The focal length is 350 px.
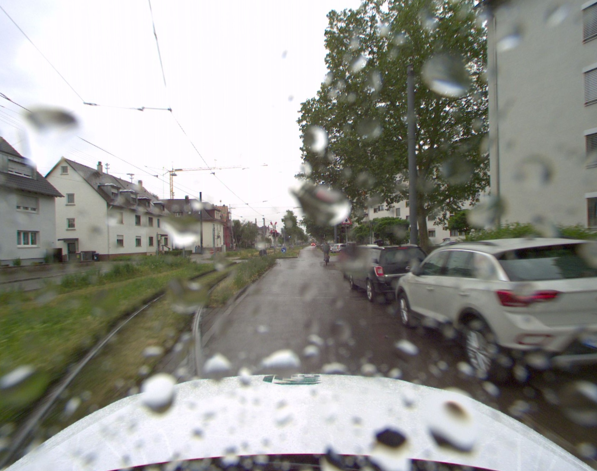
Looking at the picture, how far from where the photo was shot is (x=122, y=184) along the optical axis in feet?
162

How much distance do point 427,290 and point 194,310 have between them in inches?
203

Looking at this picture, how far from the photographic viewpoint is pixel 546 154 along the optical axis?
16845mm

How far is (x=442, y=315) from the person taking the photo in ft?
16.0

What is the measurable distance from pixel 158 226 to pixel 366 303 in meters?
49.6

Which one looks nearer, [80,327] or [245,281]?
[80,327]

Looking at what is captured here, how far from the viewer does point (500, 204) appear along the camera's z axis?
1874cm

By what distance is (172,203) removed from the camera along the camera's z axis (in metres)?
75.3

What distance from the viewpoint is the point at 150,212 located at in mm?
47990

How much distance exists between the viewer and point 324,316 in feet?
24.2

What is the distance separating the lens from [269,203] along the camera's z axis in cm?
3946

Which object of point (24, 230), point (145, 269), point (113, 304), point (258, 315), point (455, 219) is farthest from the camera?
point (455, 219)

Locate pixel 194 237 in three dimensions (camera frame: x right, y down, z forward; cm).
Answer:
(-2151, 52, 7076)

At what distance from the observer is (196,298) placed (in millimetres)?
9532

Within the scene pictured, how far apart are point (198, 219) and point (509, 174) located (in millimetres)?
60575

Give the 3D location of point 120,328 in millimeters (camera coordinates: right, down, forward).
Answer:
(-3330, 1710, 6319)

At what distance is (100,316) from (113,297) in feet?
8.03

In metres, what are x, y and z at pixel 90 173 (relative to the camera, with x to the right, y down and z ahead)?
(-25.44, -7.45, 41.63)

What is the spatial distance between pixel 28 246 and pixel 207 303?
26.2 meters

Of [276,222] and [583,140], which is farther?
[276,222]

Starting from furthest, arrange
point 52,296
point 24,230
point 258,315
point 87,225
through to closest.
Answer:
1. point 87,225
2. point 24,230
3. point 52,296
4. point 258,315

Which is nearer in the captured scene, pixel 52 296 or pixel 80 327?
pixel 80 327

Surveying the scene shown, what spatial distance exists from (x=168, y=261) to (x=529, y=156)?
72.3 ft
